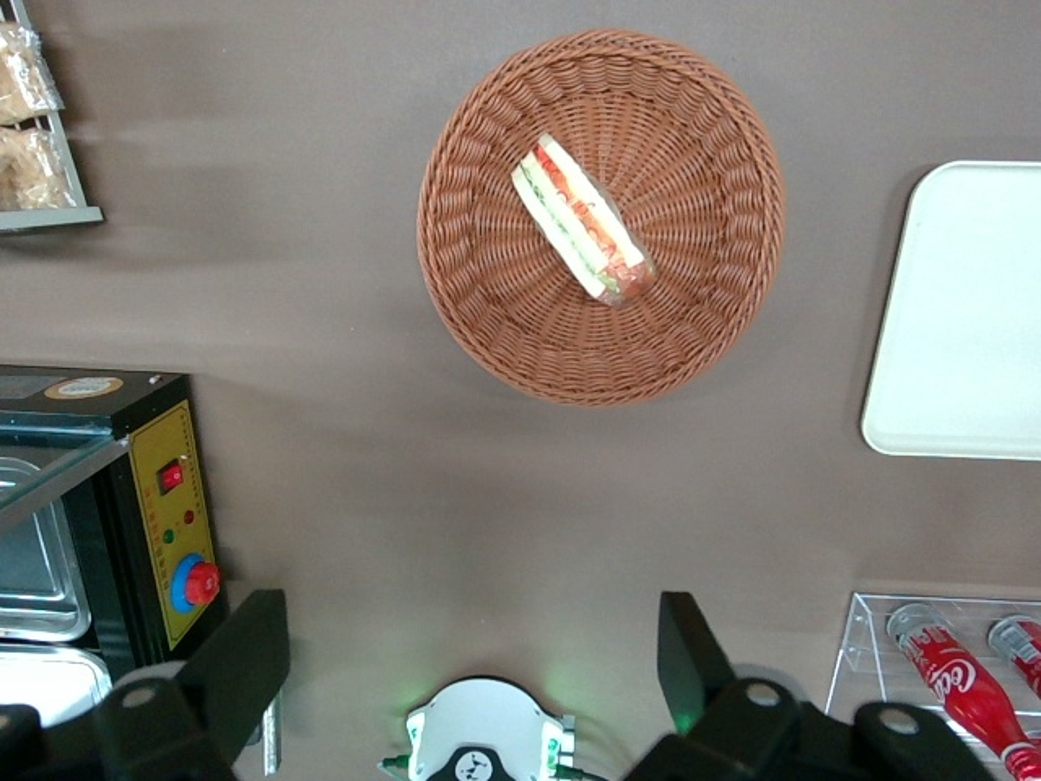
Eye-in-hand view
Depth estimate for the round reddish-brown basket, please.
about 57.1 cm
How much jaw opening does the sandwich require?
about 5.1 cm
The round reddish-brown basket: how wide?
about 28.9 cm
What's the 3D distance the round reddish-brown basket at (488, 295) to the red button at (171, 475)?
about 35.1 cm
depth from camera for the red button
about 60.2 cm
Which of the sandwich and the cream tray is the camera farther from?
the cream tray
